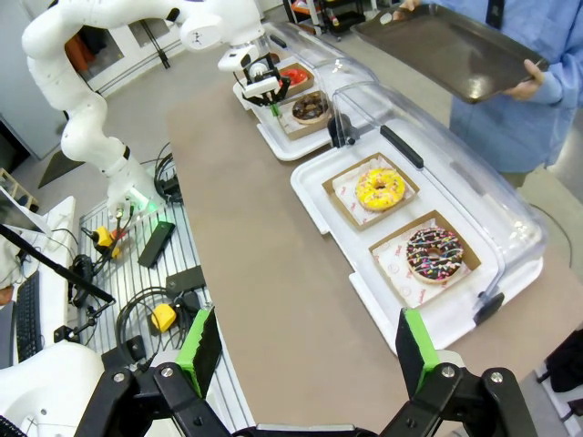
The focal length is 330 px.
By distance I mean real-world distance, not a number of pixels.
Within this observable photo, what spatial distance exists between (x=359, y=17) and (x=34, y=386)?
373.5cm

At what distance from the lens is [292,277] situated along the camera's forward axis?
58.7 centimetres

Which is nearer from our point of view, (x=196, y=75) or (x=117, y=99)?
(x=196, y=75)

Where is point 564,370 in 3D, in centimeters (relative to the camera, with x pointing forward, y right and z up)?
(84.8, 99.8, -53.8)

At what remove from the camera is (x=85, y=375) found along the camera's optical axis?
427mm

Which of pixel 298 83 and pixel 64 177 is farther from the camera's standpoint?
pixel 64 177

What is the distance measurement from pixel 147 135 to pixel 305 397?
9.029 feet

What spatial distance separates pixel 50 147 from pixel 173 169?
12.613 feet

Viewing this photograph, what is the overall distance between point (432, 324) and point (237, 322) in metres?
0.330

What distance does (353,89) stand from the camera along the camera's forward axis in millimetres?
542

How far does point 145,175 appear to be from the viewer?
987 millimetres

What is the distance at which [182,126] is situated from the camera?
975 millimetres

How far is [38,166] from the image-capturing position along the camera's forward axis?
337.7 cm

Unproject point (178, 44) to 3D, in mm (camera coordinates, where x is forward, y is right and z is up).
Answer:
(3629, -1506, 2337)

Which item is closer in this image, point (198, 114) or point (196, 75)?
point (198, 114)

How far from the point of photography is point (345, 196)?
0.645 metres

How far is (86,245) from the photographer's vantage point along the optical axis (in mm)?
1023
